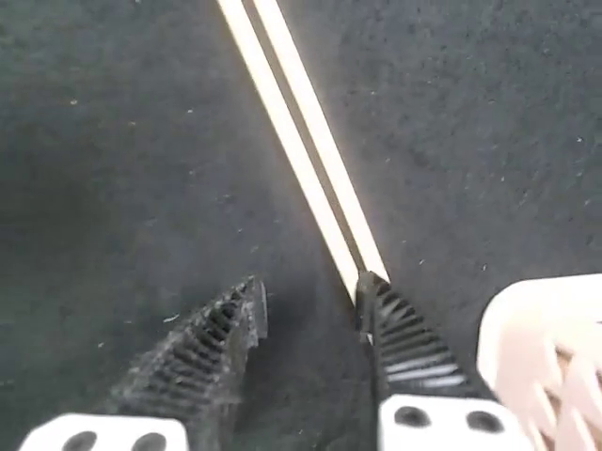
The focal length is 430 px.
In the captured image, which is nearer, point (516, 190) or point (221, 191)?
point (221, 191)

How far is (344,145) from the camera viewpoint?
0.141 m

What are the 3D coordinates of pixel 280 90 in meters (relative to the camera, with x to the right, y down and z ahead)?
(-0.004, -0.040, 0.132)

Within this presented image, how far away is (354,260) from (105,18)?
0.106 meters

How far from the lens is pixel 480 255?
0.545 ft

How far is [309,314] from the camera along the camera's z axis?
0.504ft

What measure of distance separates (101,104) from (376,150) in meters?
0.086

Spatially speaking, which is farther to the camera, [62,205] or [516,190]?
[516,190]

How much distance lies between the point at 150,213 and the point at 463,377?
0.096 metres

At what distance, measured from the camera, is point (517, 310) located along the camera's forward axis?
170mm

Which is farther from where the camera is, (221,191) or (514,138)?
(514,138)

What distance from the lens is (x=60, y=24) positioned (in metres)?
0.113

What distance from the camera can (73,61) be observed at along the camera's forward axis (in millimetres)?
116

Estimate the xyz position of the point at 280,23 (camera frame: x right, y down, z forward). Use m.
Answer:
(-0.004, -0.058, 0.127)

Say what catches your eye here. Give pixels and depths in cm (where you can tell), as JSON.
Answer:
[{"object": "chopsticks", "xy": [301, 151], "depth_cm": 13.8}, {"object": "basket", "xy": [546, 349]}]

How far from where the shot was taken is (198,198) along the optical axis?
0.133m

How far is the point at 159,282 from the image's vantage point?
137 mm

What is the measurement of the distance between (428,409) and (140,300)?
95 millimetres
